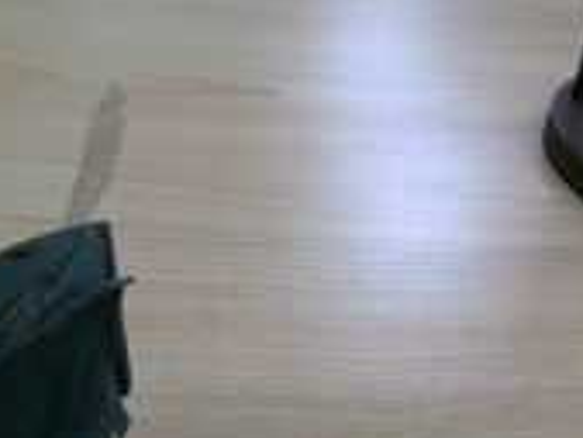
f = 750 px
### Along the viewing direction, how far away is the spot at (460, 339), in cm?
Approximately 17.5 centimetres

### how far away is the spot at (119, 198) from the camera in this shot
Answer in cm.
Approximately 20.9 centimetres

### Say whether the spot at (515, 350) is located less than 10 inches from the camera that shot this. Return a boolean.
True

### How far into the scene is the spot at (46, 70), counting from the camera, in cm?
Approximately 26.0 centimetres

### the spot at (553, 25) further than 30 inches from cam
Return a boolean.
False

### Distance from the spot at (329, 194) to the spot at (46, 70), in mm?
Approximately 107 millimetres

